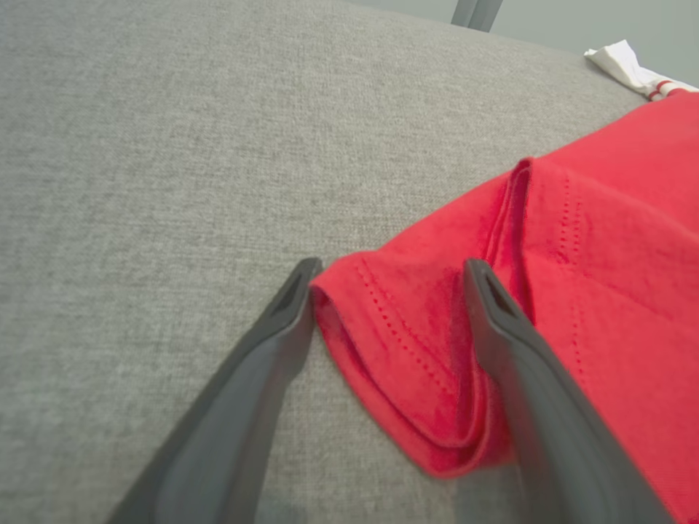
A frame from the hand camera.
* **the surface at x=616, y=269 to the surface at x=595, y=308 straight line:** 0.6 in
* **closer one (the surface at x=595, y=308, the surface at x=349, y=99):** the surface at x=595, y=308
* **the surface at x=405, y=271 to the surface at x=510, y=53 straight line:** 8.4 in
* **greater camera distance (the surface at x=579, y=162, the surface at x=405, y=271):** the surface at x=579, y=162
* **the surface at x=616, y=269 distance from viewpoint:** 4.0 in
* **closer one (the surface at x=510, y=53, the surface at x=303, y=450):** the surface at x=303, y=450
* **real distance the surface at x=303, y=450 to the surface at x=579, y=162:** 5.7 in
